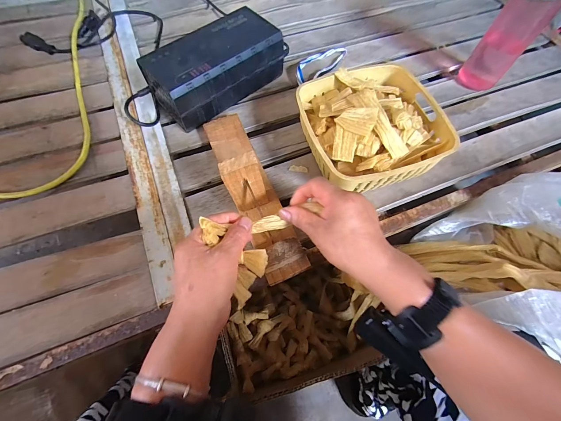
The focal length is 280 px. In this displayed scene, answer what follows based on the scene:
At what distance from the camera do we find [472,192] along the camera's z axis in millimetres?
428

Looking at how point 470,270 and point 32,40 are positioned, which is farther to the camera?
point 32,40

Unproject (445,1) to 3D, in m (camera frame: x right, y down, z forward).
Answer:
(0.386, -0.489, 0.643)

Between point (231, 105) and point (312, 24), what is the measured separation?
11.22 inches

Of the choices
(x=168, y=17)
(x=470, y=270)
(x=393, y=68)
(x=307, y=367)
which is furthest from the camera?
(x=168, y=17)

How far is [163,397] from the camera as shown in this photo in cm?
21.5

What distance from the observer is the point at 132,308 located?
351mm

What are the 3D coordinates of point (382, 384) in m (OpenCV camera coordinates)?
(0.166, 0.283, 0.447)

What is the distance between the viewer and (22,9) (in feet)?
1.956

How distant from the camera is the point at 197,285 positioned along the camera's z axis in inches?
9.88

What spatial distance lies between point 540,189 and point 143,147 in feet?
1.936

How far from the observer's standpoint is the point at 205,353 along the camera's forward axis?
0.242 metres

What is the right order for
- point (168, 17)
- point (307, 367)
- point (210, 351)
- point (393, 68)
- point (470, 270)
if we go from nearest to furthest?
point (210, 351), point (470, 270), point (393, 68), point (307, 367), point (168, 17)

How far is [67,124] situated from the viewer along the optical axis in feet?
1.544

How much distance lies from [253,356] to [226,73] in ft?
1.546

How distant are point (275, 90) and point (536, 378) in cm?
51.1

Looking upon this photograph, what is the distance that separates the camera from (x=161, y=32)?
22.64 inches

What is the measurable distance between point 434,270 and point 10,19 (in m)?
0.960

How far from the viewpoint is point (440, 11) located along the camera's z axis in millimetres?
625

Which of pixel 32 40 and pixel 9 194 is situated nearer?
pixel 9 194

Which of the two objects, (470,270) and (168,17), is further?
(168,17)

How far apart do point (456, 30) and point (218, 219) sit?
2.193 feet

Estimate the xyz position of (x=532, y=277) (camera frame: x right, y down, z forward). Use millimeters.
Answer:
(339, 90, 370)
